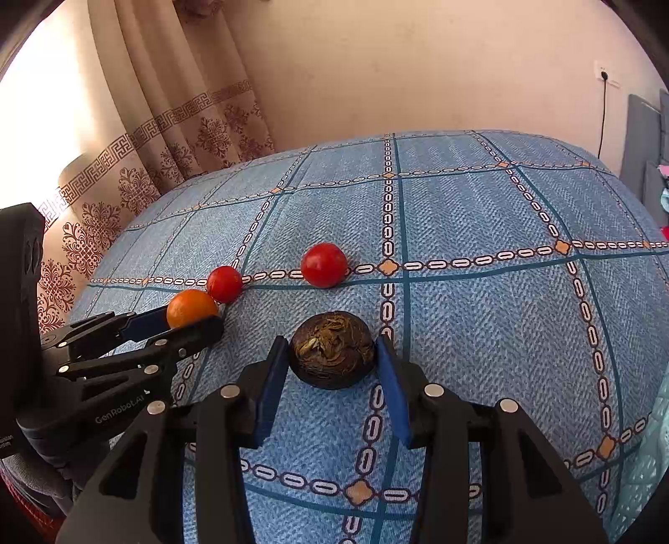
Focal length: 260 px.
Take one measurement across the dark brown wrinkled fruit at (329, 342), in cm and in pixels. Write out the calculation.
Real size ≈ 3.6 cm
Edge pixels: (325, 312), (337, 389)
Apparent size = √((337 − 325)² + (389 − 312)²) = 78 px
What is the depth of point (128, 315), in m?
0.14
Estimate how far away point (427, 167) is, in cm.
24.2
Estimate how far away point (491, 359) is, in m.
0.10
